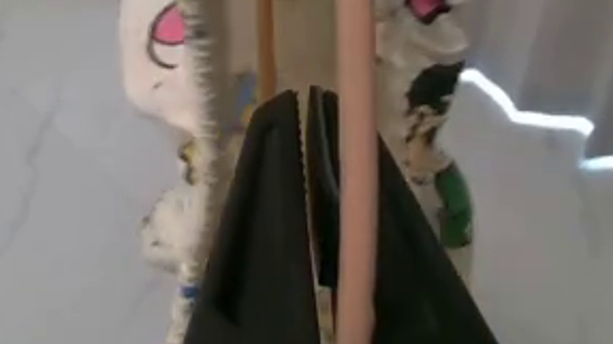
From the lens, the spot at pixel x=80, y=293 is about 1.25 m away.
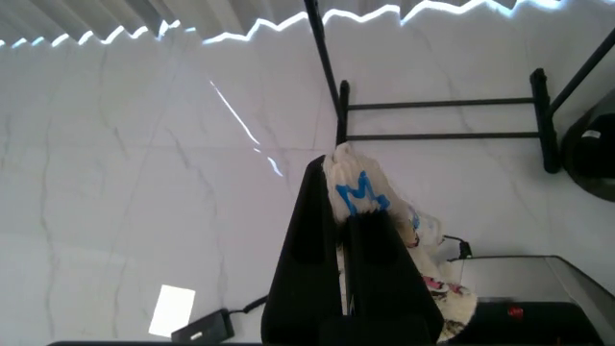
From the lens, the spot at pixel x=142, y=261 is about 1.21 m away.
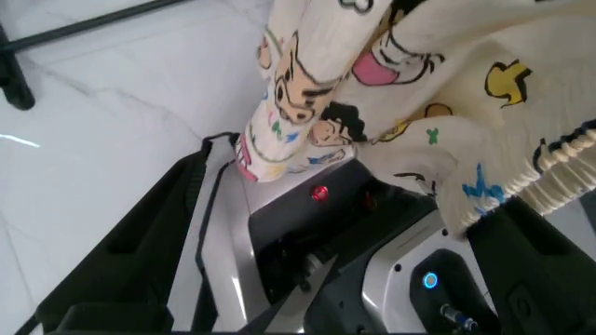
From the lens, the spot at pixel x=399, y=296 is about 0.28 m away.
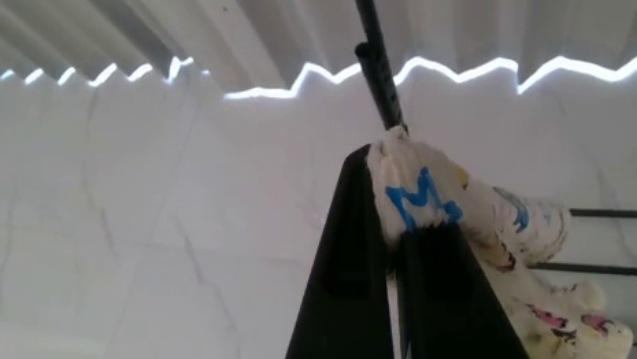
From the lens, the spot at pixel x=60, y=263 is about 1.51 m away.
